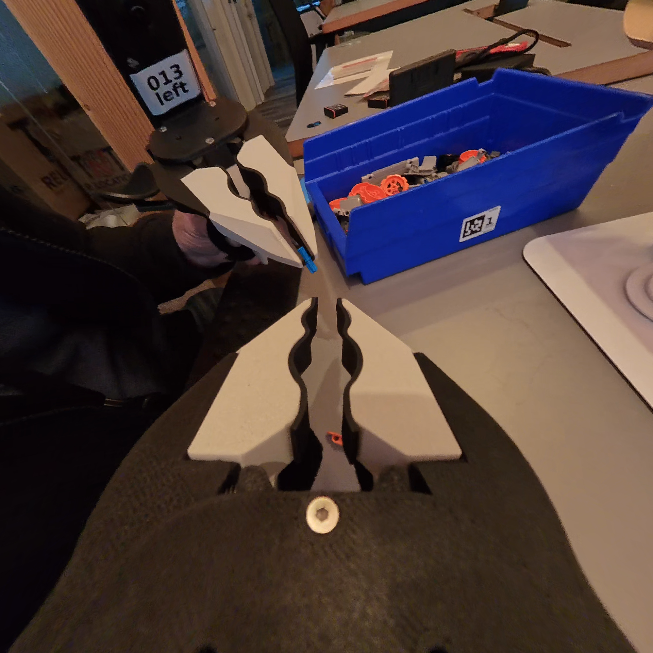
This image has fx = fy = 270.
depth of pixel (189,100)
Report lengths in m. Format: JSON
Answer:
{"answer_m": 0.199}
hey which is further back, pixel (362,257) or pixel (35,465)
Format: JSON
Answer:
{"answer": "pixel (362,257)"}
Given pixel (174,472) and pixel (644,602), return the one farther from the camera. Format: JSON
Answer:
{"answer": "pixel (644,602)"}
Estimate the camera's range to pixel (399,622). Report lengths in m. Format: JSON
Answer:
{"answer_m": 0.038}
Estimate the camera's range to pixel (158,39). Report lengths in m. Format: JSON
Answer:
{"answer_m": 0.160}
